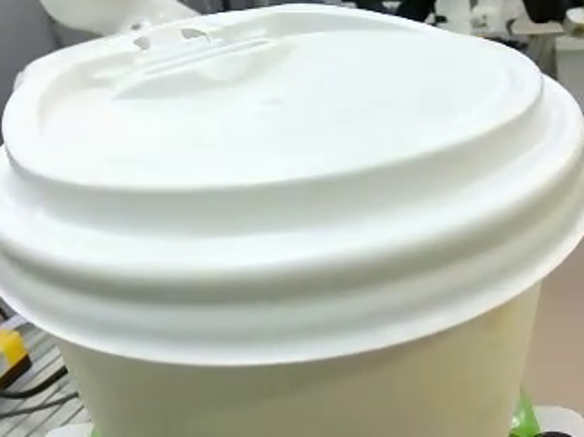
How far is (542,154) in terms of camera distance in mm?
69

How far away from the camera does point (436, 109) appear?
0.071 meters

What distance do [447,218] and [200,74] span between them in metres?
0.048

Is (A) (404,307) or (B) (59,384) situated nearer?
(A) (404,307)

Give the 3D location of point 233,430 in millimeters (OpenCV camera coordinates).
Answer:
(-7, 24, 71)

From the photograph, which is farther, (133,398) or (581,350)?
(581,350)

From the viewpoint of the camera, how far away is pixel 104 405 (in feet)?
0.260

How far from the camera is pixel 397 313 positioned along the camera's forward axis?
0.200ft

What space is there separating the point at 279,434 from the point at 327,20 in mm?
74

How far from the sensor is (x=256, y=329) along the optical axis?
0.199 feet

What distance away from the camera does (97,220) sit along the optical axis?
0.065 m

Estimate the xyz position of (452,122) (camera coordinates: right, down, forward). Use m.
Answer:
(0.017, -0.010, 0.067)

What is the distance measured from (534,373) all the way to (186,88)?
1.353 feet

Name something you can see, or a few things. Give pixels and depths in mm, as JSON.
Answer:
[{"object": "lidded cup", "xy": [288, 272], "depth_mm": 59}]

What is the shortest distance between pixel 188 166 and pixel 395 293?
0.024 m

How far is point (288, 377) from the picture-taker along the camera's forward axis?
65 mm

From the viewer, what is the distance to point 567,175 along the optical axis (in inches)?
2.74
